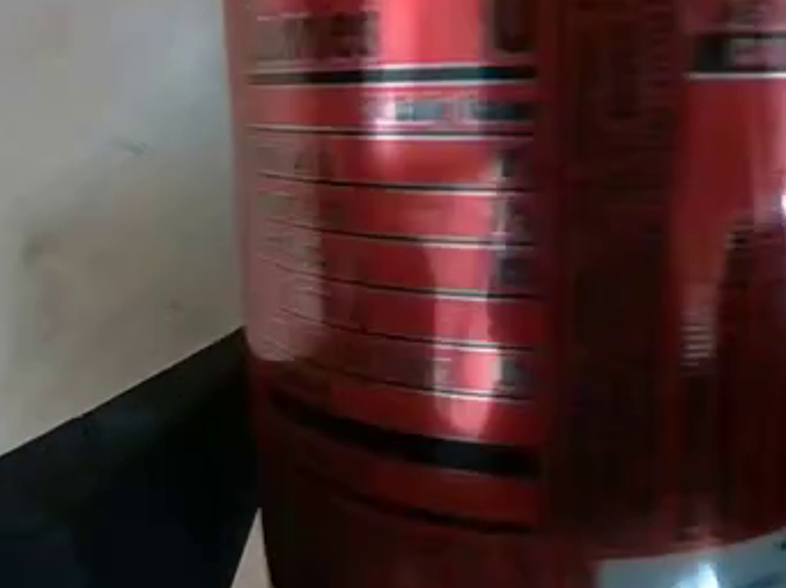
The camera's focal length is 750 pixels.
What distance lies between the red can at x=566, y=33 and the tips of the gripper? 60 millimetres from the fingertips.
